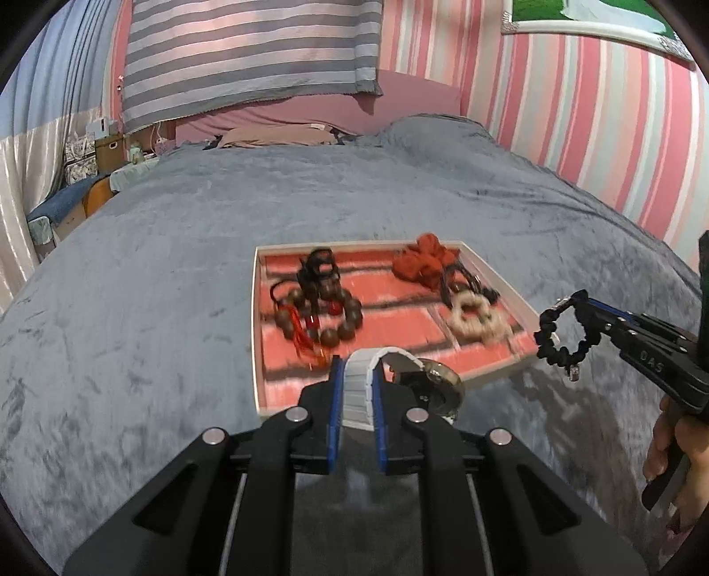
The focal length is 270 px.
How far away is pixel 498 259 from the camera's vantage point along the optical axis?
47.0cm

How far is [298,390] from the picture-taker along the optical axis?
22.3 cm

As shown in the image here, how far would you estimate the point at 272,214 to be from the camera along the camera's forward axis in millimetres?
520

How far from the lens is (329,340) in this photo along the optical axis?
0.259 meters

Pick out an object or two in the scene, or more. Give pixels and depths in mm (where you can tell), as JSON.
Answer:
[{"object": "striped wall", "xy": [598, 133]}, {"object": "tray", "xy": [391, 317], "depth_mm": 314}]

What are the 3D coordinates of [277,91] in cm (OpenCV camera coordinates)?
(-48.0, -123.3, 130.4)

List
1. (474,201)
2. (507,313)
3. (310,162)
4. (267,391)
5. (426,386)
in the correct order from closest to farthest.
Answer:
(426,386) < (267,391) < (507,313) < (474,201) < (310,162)

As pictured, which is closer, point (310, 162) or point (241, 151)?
point (310, 162)

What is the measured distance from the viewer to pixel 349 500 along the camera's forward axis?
151mm

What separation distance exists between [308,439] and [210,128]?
1.886 meters

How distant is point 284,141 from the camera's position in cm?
130.5

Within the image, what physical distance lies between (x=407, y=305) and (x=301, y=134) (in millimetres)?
1439

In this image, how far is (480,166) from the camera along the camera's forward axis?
2.678ft

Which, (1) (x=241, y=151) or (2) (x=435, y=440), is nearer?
(2) (x=435, y=440)

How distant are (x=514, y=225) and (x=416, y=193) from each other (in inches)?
11.50

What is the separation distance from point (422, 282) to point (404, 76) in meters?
1.855

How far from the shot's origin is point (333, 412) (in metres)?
0.078

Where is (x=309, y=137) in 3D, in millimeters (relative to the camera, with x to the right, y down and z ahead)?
(-260, -879, 1372)
